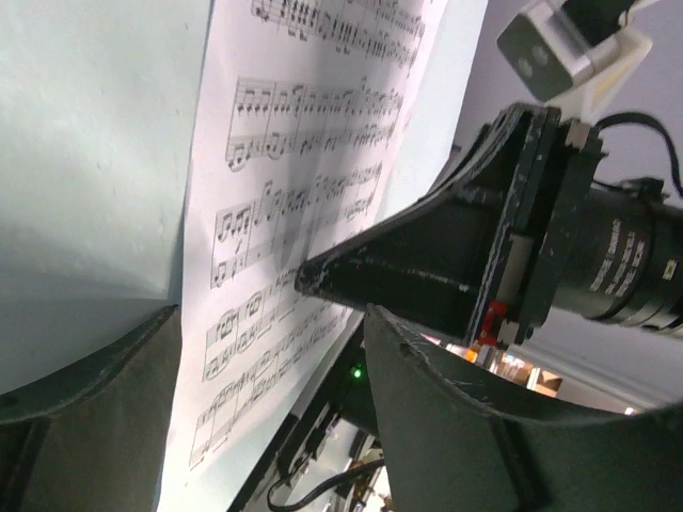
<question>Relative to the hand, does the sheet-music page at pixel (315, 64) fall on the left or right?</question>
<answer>right</answer>
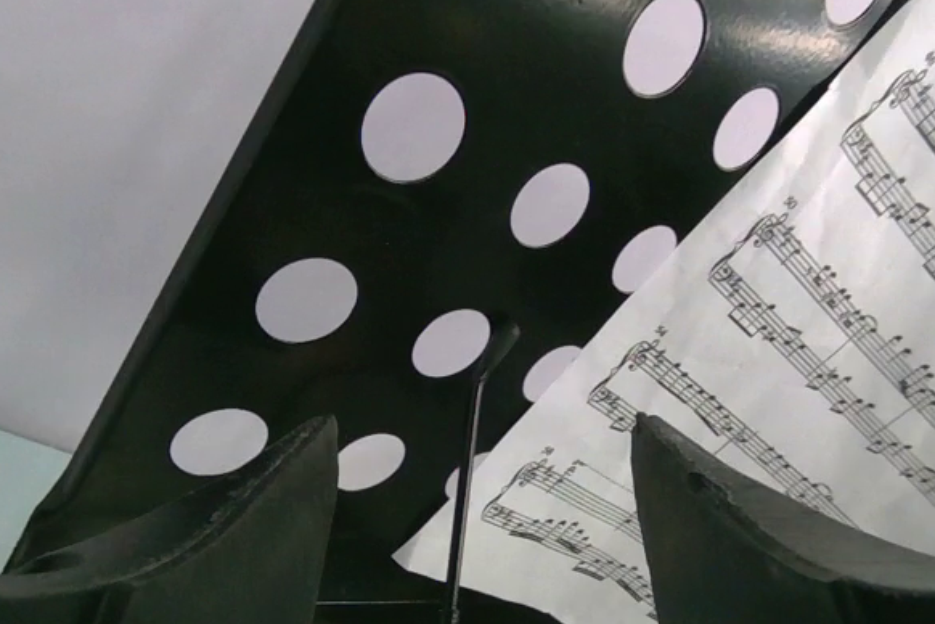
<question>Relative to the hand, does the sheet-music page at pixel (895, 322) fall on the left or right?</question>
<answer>right</answer>
